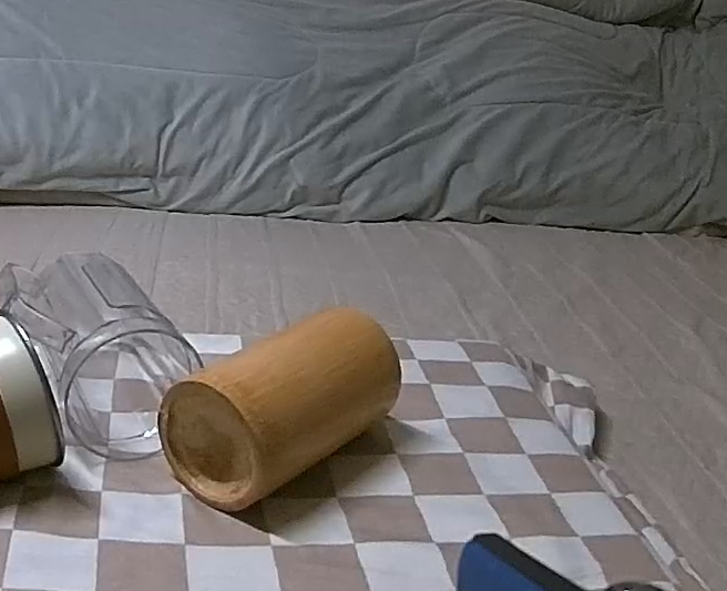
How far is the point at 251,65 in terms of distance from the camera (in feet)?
3.62

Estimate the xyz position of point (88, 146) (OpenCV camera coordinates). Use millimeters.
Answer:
(-344, -192, 997)

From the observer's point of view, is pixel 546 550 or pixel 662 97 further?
pixel 662 97

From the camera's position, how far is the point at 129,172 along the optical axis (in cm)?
101.6

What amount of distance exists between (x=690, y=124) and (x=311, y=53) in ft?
2.08

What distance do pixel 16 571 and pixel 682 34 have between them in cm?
152.1

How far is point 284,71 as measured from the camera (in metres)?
1.11

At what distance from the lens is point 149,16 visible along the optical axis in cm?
111.4

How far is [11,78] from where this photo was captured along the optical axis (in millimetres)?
979

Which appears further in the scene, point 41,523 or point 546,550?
point 546,550

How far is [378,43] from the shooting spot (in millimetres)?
1212

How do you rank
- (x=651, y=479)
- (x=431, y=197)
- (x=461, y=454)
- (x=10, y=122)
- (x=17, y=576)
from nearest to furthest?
(x=17, y=576) → (x=461, y=454) → (x=651, y=479) → (x=10, y=122) → (x=431, y=197)

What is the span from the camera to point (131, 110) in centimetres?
102.2

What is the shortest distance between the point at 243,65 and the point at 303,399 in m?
0.81

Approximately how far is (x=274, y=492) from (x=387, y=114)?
0.82 metres

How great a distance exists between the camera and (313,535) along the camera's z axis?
14.57 inches

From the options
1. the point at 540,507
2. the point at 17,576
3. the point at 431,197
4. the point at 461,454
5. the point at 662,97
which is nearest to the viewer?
the point at 17,576

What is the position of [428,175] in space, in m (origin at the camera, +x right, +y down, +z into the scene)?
(0.092, -0.164, 1.131)

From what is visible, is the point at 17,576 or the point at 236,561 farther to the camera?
the point at 236,561

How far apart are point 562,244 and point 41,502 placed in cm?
87.4

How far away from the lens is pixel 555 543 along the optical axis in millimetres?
385

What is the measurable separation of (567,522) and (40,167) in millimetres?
815

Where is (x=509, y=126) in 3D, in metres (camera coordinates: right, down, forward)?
(0.217, -0.243, 1.177)
